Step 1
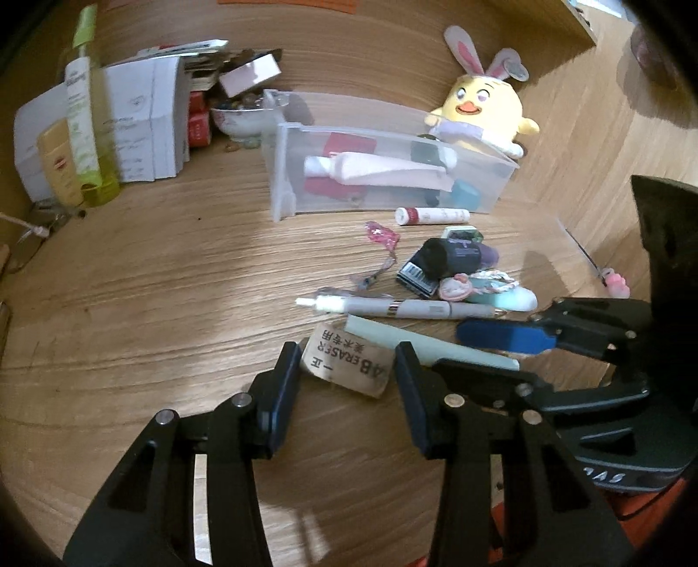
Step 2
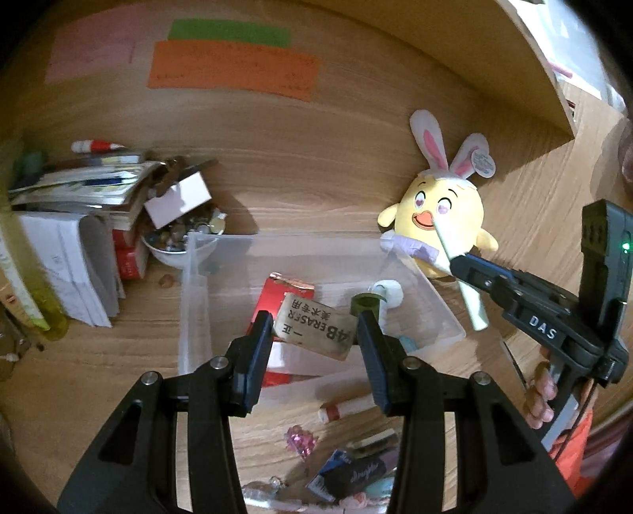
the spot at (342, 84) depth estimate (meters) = 0.266
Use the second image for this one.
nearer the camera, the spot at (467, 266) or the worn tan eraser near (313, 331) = worn tan eraser near (313, 331)
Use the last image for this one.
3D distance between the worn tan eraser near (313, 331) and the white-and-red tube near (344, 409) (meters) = 0.126
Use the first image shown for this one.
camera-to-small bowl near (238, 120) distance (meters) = 0.257
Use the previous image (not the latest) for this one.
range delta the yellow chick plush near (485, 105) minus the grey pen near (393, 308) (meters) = 0.169
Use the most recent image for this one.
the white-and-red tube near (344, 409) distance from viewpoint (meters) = 0.185
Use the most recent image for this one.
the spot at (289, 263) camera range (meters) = 0.281
